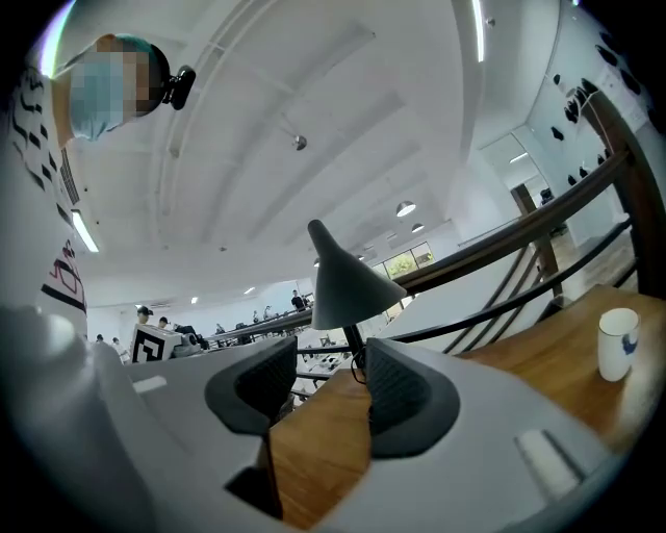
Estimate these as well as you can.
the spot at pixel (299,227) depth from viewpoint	5.3 m.
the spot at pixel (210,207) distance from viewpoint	3.1 m.
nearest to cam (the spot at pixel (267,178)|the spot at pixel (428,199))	The spot at pixel (267,178).
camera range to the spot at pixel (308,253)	6.9 m.
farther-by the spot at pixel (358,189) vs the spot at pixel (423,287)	4.0 m.
